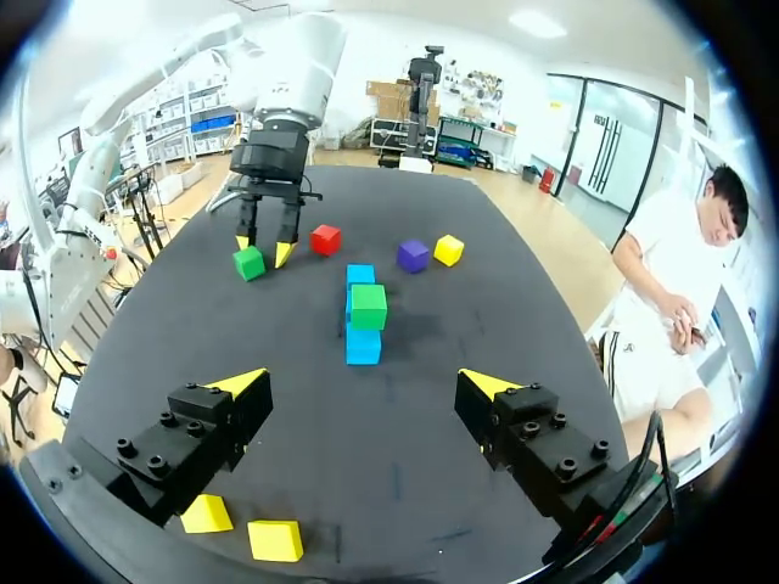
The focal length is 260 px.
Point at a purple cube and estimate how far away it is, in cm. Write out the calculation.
Location: (412, 252)
Endpoints: (401, 244), (424, 268)
Apparent size = √((424 - 401)² + (268 - 244)²) = 33 px
Real size ≈ 4.5 cm
Distance from the camera = focal length × real size / apparent size = 260 × 4.5 / 33 = 35.5 cm
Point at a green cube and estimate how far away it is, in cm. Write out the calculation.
Location: (369, 298)
Endpoints: (368, 285), (368, 330)
Apparent size = 330 - 285 = 45 px
Real size ≈ 4.0 cm
Distance from the camera = focal length × real size / apparent size = 260 × 4.0 / 45 = 23.1 cm
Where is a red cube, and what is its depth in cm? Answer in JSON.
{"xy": [325, 237], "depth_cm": 34.1}
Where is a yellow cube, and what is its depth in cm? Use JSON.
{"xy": [450, 248], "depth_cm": 35.2}
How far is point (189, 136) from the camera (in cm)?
304.0
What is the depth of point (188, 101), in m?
2.692
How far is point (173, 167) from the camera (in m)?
3.010
